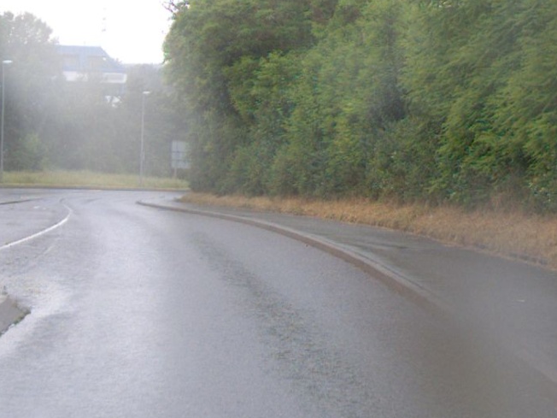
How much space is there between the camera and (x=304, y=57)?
53.8 m

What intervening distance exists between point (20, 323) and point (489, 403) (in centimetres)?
575

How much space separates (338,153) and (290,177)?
6.97m

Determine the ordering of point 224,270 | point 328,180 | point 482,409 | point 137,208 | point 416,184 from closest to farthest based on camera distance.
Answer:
point 482,409, point 137,208, point 224,270, point 416,184, point 328,180

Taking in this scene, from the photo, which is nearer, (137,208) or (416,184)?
(137,208)

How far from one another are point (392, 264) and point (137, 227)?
18.1ft

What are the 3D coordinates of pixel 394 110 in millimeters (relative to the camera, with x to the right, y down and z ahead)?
(3014, -2428, 35686)

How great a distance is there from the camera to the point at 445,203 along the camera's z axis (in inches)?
1139

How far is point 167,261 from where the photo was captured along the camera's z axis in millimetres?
20476

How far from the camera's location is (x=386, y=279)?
17.4 m

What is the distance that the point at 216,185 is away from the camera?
2507 inches

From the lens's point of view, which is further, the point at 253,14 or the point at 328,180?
the point at 253,14

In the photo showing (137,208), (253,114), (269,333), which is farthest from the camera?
(253,114)

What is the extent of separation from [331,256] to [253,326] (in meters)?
9.37

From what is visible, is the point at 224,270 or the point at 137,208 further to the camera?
the point at 224,270

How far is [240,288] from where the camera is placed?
16363mm

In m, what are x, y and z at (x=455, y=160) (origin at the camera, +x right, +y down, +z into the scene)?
(3.57, -0.94, 27.67)

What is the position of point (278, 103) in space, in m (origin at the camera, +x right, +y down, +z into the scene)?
(0.01, -3.82, 51.82)

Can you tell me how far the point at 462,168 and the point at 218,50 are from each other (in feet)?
106

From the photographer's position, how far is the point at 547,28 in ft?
74.8

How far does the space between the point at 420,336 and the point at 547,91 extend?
11.7m

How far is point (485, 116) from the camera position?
2560cm

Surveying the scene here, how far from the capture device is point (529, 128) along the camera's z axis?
74.1 ft
